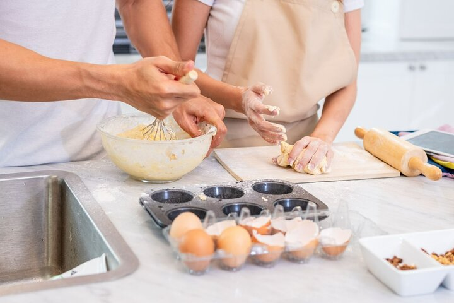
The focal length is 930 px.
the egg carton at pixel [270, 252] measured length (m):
0.26
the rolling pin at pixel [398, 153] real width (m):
0.05
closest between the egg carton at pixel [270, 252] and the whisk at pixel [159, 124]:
egg carton
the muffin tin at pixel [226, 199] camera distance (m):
1.29
